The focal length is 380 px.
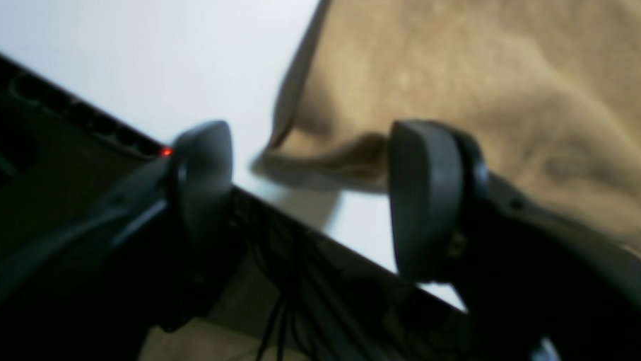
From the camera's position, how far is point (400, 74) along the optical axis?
14.6 cm

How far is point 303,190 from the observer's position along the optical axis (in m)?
0.145

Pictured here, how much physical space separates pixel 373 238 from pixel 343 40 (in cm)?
8.1

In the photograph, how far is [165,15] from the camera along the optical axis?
0.111 m

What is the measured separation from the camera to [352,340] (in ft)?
1.305

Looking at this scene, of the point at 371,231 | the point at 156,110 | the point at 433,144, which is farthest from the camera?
the point at 371,231

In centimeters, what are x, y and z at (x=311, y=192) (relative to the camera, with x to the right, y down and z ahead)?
(-0.4, 0.5, 14.7)

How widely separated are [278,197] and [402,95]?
2.39 inches

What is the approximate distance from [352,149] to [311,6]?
1.98 inches

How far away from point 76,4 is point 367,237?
12.8 cm

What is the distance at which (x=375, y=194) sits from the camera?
157 millimetres

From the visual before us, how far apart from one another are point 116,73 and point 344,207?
0.303 ft

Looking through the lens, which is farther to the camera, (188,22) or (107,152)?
(107,152)

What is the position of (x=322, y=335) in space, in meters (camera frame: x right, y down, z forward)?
(0.002, 0.166, 0.418)

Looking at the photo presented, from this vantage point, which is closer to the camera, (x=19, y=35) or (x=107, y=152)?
(x=19, y=35)

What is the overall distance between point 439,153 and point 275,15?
0.245 feet

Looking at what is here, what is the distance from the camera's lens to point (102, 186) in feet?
2.347

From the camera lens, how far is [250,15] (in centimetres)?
12.1

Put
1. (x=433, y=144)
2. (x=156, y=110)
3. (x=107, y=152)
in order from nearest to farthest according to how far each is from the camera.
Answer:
(x=433, y=144) → (x=156, y=110) → (x=107, y=152)

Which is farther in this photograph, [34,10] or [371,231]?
[371,231]

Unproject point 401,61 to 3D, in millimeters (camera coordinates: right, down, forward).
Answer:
(31, -46, 146)

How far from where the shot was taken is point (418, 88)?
0.149 metres

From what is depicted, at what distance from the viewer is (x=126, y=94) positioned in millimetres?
114
